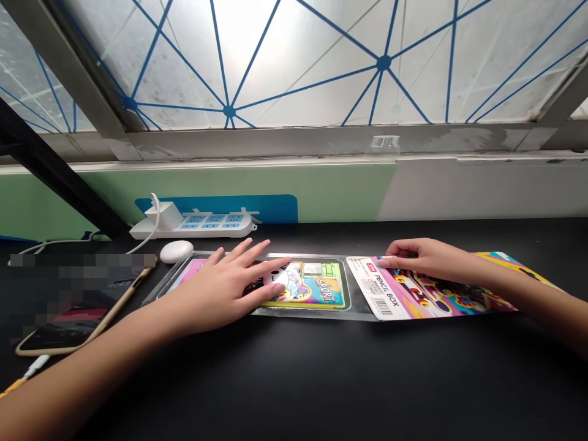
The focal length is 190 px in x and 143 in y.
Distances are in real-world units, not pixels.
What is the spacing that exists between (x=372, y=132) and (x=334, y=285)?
38.3cm

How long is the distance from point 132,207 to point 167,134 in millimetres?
220

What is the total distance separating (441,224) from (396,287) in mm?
285

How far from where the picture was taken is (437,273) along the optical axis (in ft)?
0.798

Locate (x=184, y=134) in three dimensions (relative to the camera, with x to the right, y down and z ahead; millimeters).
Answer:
(-214, -224, 376)

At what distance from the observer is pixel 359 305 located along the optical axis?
0.228 meters

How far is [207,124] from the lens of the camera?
0.364m

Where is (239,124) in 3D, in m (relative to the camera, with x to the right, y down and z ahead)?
(-0.104, -0.242, 0.365)

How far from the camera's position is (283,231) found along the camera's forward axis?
472mm

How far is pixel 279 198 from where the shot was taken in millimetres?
413

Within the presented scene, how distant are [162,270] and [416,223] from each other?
1.724 ft

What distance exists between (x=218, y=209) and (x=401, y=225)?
1.375 ft

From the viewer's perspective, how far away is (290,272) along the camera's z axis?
0.897ft

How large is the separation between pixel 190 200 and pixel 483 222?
638mm

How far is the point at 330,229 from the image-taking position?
0.483 meters

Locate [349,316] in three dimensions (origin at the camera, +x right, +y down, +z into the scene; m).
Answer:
(0.061, 0.140, 0.214)

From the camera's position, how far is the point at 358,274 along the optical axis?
0.877 feet

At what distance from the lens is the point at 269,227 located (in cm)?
50.4
